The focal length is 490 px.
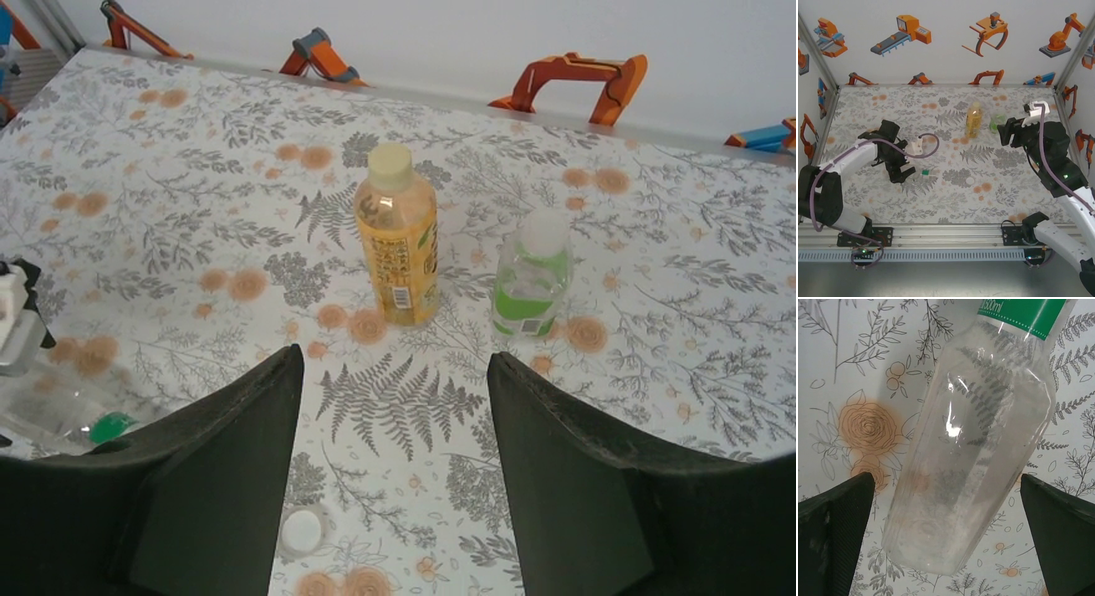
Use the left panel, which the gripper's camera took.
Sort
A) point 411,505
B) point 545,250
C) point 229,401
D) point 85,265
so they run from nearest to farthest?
1. point 229,401
2. point 545,250
3. point 411,505
4. point 85,265

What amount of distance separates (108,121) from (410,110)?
0.435 metres

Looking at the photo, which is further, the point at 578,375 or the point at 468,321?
the point at 468,321

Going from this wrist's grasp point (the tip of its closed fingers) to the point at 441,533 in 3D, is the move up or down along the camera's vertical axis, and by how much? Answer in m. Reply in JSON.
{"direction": "down", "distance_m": 0.179}

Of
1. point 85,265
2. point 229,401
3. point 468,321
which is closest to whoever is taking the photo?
point 229,401

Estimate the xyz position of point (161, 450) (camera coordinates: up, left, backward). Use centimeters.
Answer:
(-2.3, 3.5, -7.1)

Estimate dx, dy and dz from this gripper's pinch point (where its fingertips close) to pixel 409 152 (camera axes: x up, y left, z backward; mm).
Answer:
(115, -7, -177)

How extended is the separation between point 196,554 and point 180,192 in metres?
0.622

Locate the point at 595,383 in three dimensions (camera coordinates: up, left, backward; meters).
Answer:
(-0.082, -0.181, -0.454)

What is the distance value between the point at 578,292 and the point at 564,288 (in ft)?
0.400

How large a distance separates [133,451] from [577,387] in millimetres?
440

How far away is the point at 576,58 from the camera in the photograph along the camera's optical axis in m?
0.579

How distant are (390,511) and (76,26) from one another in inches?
36.05

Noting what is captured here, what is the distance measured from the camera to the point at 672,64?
0.547m

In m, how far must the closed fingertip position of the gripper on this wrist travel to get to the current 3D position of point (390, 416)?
0.321

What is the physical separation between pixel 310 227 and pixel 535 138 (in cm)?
30.0

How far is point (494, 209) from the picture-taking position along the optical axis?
56.2 cm

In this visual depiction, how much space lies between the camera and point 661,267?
506 mm

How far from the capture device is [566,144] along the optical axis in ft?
1.968

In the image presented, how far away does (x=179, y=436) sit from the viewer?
3.14 inches

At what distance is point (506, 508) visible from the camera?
0.410 metres

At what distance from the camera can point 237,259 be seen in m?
0.559

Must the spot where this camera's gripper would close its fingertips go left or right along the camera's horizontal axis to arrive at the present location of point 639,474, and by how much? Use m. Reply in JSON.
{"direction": "right", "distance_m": 0.029}

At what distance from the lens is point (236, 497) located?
0.090m

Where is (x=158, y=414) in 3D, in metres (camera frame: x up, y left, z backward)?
(-0.116, 0.238, -0.477)

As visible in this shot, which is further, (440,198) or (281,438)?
(440,198)

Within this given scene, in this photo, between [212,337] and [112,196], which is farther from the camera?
[112,196]
